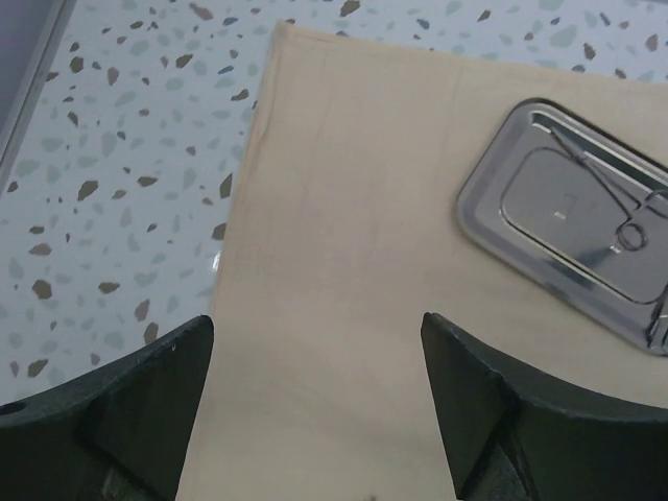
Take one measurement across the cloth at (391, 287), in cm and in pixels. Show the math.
True size ≈ 34.1 cm
Endpoints: (221, 260), (592, 320)
Size in the image = √((592 − 221)² + (320 − 260)²) = 376 px
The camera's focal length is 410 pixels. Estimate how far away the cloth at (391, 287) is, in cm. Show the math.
Distance from the camera = focal length × true size ÷ size in the image = 410 × 34.1 ÷ 376 = 37.2 cm
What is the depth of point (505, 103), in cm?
40.4
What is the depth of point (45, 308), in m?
0.371
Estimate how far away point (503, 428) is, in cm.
7.8
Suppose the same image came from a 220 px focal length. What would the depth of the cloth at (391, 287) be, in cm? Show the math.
Distance from the camera = focal length × true size ÷ size in the image = 220 × 34.1 ÷ 376 = 20.0 cm
